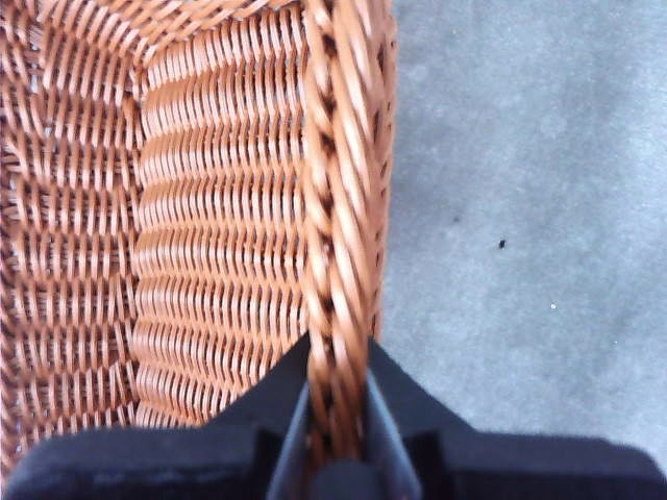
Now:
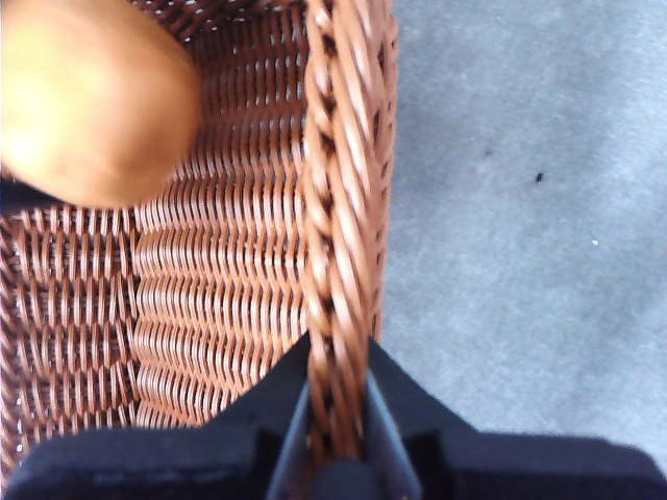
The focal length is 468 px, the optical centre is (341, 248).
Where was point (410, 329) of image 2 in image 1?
hidden
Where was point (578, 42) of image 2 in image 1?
[536, 123]
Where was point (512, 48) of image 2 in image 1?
[477, 126]
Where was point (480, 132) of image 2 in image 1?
[449, 201]
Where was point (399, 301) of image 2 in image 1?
hidden
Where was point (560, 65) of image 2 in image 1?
[519, 143]
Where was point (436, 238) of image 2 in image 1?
[409, 297]
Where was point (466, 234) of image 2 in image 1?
[436, 295]
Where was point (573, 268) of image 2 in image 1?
[534, 329]
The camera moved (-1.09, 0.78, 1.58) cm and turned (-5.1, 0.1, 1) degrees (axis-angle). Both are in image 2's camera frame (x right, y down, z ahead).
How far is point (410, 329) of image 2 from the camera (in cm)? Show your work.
Match in image 1: hidden, so can't triangulate
Depth ≈ 22.1 cm
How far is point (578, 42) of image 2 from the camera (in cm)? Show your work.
Match in image 1: (536, 123)
Lens distortion: small
With the camera's turn undone = (536, 123) rotated by (5.1, -0.1, -1) degrees = (538, 74)
Disparity in x = 538 - 578 = -40 px
Pixels from centre = 538 - 341 = 197 px
Depth = (focal length × move right - pixels from centre × move ahead) / disparity = (468 × (-1.09) - 197 × 1.58) / (-40) = (-510.12 - 311.26) / (-40) = -821.38 / (-40) = 20.5 cm
